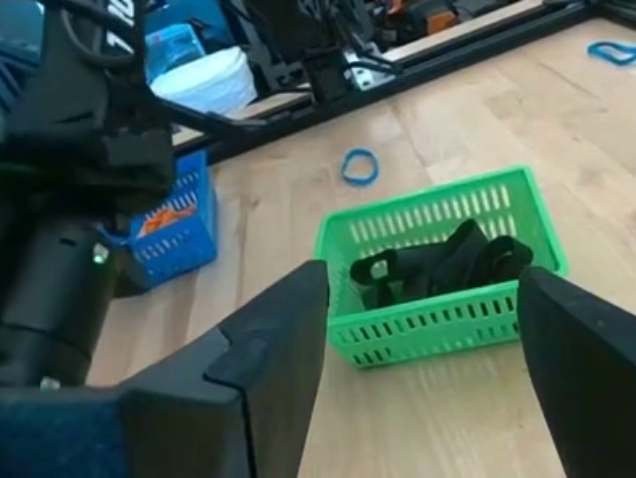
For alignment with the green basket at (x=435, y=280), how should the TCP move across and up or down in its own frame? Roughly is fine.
Right by 2 cm / down by 11 cm.
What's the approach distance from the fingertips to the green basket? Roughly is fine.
About 19 cm.
